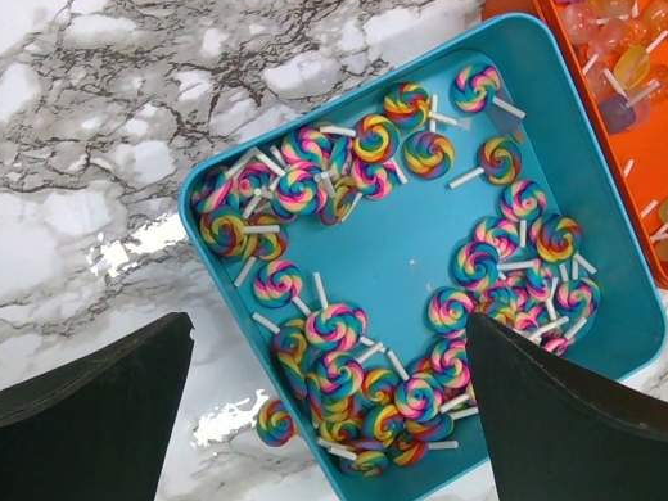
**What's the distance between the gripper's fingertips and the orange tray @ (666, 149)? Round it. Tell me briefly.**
Close to 26 centimetres.

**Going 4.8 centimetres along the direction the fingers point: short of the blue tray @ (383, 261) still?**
Yes

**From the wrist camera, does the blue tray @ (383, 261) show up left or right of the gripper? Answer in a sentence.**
It's right for the blue tray @ (383, 261).

